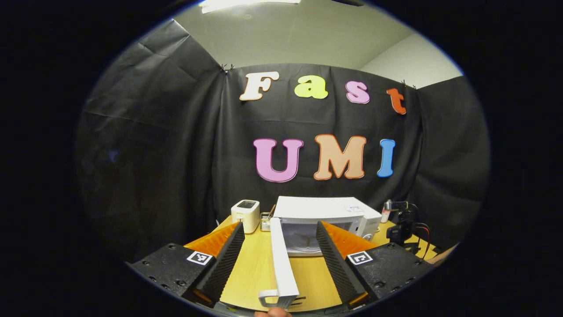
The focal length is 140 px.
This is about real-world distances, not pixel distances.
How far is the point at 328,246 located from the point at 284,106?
89.2 centimetres

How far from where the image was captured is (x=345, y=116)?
2.631 feet

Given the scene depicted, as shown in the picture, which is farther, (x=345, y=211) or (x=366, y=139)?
(x=366, y=139)

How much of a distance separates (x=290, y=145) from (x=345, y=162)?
0.348m

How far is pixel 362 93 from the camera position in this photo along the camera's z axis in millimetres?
801

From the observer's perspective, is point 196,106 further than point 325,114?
No

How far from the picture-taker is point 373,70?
4.095 ft

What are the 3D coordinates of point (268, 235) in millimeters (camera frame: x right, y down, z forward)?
(-64, 414, 607)

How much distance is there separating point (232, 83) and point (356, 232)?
124.3 centimetres

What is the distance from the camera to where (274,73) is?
85.2 centimetres

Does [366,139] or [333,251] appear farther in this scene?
[366,139]

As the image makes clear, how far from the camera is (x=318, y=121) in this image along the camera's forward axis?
32.21 inches

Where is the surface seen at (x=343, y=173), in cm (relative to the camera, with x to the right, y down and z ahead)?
(37.0, 7.7, 78.2)

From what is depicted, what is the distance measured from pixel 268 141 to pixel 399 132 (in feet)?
3.177

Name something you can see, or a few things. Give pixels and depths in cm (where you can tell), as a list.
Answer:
- microwave oven [327,218]: 38.7 cm
- wooden table [254,273]
- small white box-shaped appliance [246,215]: 58.8 cm
- microwave door [281,264]

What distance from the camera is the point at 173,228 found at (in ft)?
1.493

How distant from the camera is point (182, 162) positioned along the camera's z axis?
0.587 m

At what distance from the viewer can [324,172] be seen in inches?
31.10
